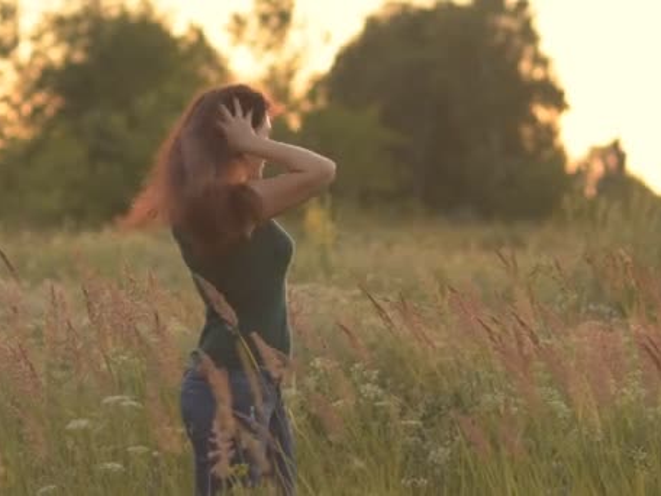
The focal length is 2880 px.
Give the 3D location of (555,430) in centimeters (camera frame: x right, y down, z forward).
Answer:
(90, 72, 1147)

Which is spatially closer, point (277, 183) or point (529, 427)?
point (277, 183)

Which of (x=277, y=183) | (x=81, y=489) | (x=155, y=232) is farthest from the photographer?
(x=155, y=232)

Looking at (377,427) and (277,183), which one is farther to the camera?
(377,427)

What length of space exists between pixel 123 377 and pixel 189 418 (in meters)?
4.22

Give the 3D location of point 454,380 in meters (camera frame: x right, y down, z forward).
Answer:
(0.55, 0.58, 12.69)

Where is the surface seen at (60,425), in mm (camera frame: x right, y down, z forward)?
(-1162, 763, 12388)

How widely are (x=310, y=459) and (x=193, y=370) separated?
8.17 feet

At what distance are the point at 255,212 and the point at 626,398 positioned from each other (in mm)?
2847

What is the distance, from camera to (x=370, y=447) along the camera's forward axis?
39.8ft

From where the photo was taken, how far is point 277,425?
9517 mm

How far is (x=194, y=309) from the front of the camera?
1466 centimetres

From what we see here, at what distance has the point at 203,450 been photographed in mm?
9275

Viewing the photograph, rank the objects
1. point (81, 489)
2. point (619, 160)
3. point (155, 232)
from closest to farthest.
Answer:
point (81, 489) → point (619, 160) → point (155, 232)

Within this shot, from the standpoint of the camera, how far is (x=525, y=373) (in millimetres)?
9161

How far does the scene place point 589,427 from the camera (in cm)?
1100

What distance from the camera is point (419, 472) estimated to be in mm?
11709

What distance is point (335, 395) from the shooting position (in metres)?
13.0

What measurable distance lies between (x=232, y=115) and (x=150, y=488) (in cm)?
241

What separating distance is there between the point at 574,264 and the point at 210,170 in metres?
14.6

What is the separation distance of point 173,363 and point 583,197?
1740cm

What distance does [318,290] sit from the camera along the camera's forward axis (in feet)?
63.0
